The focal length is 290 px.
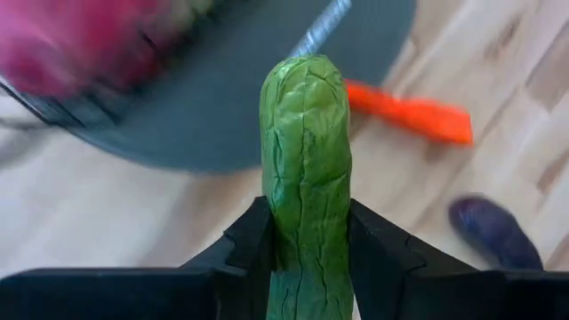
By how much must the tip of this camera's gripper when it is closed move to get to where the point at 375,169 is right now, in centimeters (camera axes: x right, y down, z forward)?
(6.8, -1.3, 14.4)

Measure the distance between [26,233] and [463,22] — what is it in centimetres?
41.2

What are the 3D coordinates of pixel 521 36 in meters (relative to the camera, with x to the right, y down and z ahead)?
(0.221, -0.119, 0.268)

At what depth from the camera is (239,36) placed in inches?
9.36

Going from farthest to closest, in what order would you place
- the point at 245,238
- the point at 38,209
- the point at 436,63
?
the point at 436,63, the point at 38,209, the point at 245,238

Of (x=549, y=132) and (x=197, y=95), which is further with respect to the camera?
(x=549, y=132)

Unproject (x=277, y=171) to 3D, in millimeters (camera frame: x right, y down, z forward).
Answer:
(-3, 3, 90)

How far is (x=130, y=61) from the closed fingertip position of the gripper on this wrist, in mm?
146

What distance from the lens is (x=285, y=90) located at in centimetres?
8.9

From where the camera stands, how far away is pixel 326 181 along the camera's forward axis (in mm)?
89

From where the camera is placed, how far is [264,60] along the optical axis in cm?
24.0

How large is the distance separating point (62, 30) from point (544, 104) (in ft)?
1.254

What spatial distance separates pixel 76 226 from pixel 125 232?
0.124 ft

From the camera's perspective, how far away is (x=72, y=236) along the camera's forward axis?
0.743ft

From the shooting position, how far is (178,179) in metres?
0.235

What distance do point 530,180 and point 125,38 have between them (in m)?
0.353

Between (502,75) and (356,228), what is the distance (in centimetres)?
27.3

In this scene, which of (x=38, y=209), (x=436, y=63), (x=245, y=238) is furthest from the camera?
(x=436, y=63)

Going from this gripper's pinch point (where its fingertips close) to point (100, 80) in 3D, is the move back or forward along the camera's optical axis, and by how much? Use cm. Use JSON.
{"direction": "forward", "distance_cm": 5.9}

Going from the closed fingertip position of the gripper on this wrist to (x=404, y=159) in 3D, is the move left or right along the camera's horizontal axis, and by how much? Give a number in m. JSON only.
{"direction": "right", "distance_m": 0.096}

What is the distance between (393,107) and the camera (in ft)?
0.757

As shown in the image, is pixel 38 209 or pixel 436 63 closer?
pixel 38 209

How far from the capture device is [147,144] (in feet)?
0.759

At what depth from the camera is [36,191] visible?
223 mm

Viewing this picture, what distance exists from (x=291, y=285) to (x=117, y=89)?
169mm

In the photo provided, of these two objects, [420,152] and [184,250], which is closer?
[184,250]

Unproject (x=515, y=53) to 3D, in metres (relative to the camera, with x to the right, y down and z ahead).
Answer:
(0.215, -0.102, 0.268)
